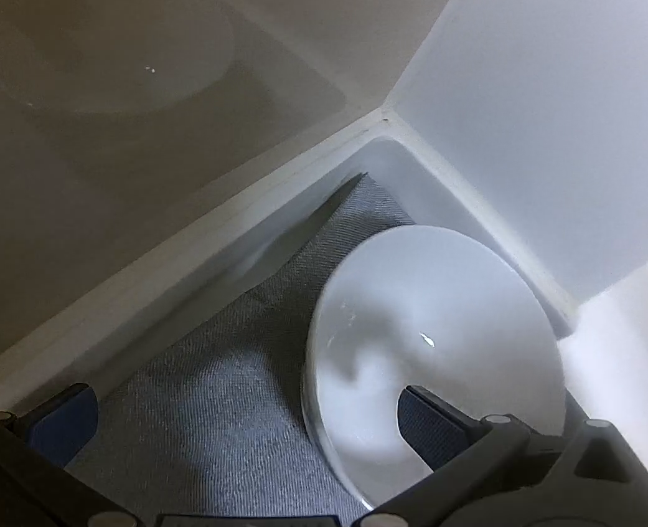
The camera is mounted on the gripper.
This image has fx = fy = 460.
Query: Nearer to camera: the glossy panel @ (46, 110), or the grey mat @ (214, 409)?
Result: I'd say the glossy panel.
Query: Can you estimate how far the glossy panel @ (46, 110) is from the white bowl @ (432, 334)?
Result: Roughly 16.3 cm in a straight line.
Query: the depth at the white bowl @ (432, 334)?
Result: Its depth is about 19.2 cm.
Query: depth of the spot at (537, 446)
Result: About 9.1 cm from the camera.
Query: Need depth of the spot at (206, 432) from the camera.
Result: Roughly 15.9 cm.
